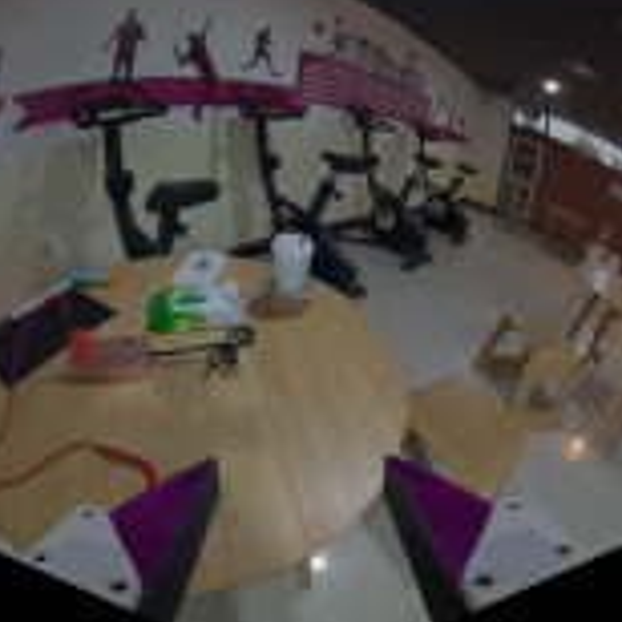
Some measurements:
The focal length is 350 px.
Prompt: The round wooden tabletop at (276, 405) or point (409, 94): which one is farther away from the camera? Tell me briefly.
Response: Point (409, 94), it's more distant.

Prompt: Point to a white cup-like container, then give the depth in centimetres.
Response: (292, 272), 75 cm

